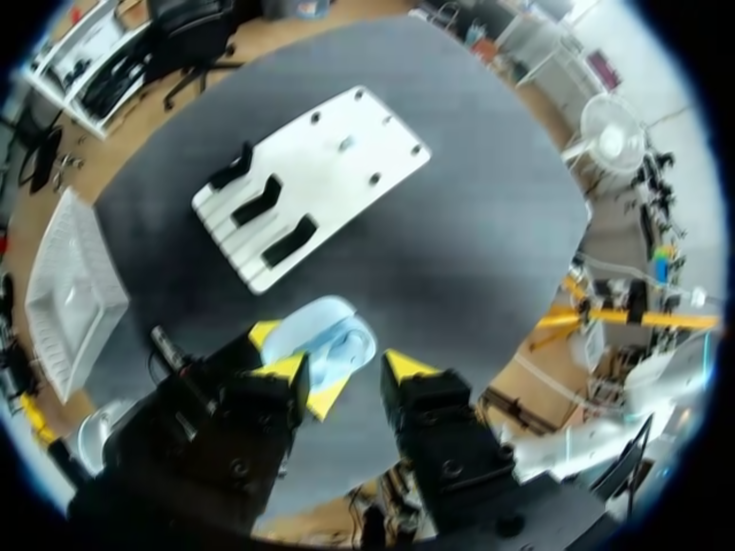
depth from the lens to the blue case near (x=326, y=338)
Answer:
10.9 centimetres
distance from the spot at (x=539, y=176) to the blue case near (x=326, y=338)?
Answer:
49.9 centimetres
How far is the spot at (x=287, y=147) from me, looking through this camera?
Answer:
28.1 centimetres
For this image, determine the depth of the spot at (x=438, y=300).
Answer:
30.7 centimetres
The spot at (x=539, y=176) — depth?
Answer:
35.3 centimetres
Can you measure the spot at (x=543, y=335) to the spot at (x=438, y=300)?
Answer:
148.2 centimetres
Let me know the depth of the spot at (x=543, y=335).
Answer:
118.2 centimetres
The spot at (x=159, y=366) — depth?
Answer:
24.8 centimetres
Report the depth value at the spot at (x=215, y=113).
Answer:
27.5 centimetres
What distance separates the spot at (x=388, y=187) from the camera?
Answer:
29.7 centimetres
